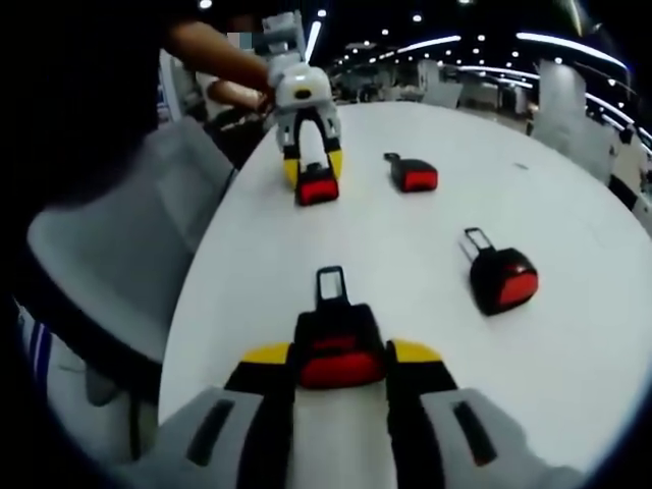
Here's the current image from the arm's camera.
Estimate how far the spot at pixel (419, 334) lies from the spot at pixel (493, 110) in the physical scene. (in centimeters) 613.3 cm
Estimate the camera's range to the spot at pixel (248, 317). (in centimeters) 15.4 cm
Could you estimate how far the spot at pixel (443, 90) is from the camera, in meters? 1.139 m
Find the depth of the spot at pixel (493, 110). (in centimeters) 333.8 cm
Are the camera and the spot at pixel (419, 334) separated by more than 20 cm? nope
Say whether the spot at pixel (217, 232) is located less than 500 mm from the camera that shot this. yep
